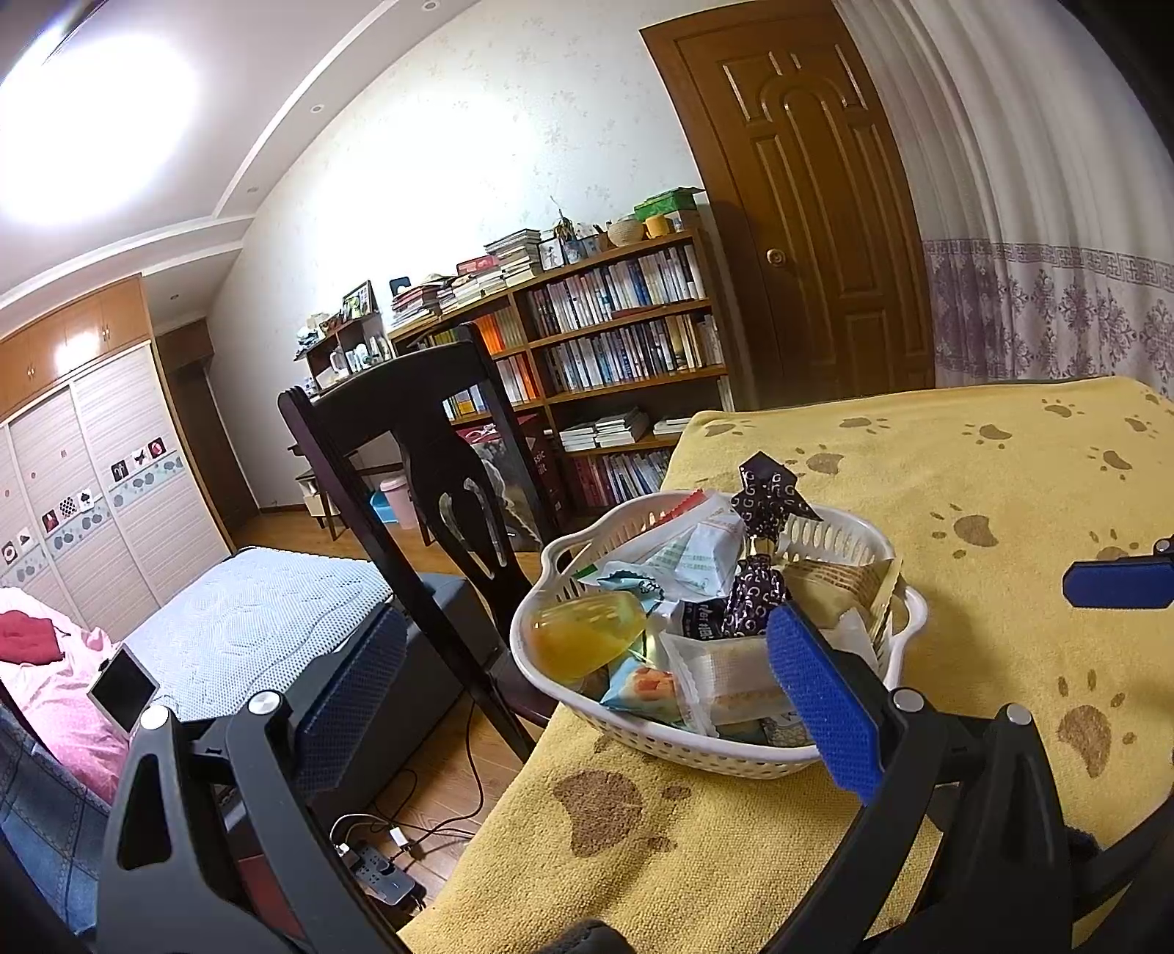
distance between the yellow jelly cup @ (584, 635) and the dark purple twisted candy @ (756, 580) (centimeters): 7.5
far object the bed @ (243, 632) vs the dark purple twisted candy @ (756, 580): bed
the yellow jelly cup @ (584, 635) long side (centimeters): 5.2
the bed @ (243, 632) → the dark wooden chair @ (412, 456) length (centimeters): 110.9
